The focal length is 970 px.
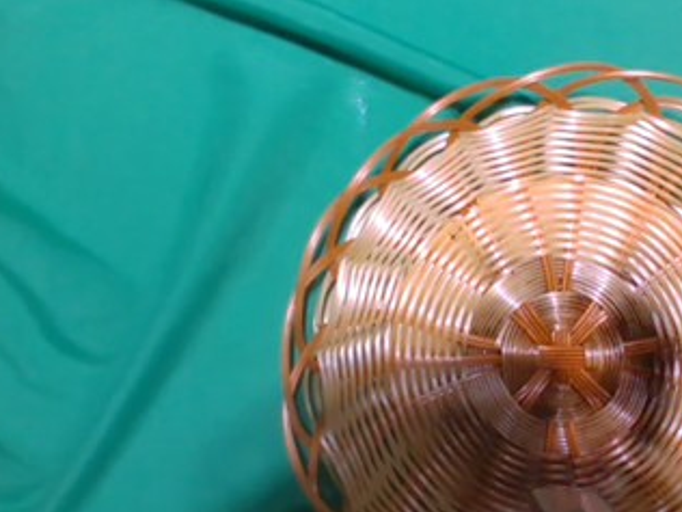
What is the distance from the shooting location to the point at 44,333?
379 millimetres

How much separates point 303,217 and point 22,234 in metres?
0.105

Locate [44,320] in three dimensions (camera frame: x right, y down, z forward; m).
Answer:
(-0.112, 0.025, 0.379)

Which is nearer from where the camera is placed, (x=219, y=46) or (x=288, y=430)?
(x=288, y=430)

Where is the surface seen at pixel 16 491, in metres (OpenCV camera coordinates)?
(-0.124, 0.090, 0.381)

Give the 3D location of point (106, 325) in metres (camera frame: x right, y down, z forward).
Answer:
(-0.089, 0.027, 0.380)

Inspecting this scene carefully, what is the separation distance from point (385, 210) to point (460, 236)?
3.3 cm

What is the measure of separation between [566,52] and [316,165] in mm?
106

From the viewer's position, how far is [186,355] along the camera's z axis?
0.380m

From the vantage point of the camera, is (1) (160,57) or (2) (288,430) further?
(1) (160,57)

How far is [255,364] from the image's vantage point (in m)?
0.381

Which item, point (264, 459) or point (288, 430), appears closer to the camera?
point (288, 430)

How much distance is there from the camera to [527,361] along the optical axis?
0.380m

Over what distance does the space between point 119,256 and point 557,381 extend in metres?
0.177

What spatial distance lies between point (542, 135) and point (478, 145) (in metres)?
0.025

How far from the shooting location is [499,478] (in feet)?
1.251

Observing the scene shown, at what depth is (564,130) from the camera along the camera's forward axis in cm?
36.4

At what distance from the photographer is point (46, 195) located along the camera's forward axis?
0.376 meters

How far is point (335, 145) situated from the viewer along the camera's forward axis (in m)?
0.378

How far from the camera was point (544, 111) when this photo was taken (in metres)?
0.359

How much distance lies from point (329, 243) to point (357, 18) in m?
0.086
